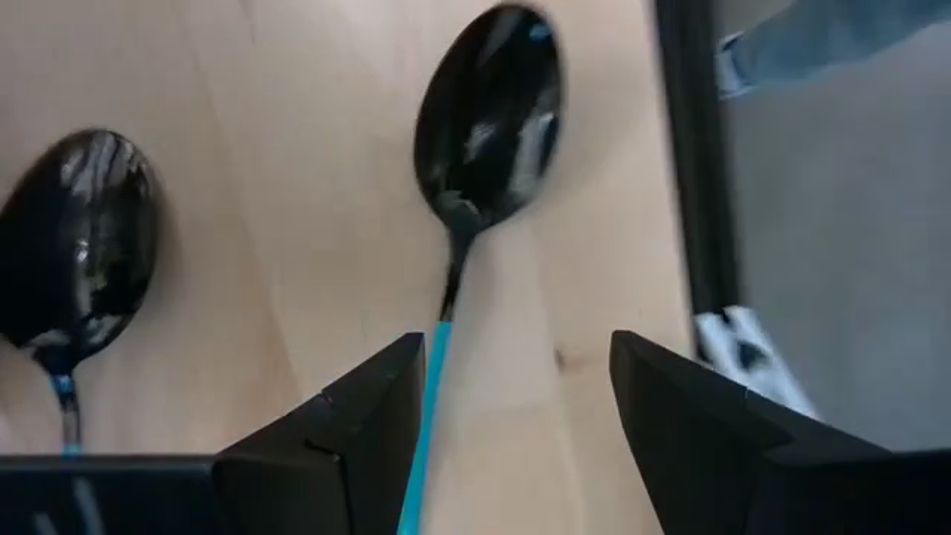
What lateral offset do the fingertips have to make up to be aligned with the teal-handled utensil at (486,124)? In cm, please.
0.8 left
How much farther forward along the approach axis is the teal-handled utensil at (486,124) than the fingertips? In cm, please. Just the number.
5.1
Give the up/down error between the gripper's forward axis and the teal-handled utensil at (486,124), measured in the wrist camera view. In cm, please.
4.8 up
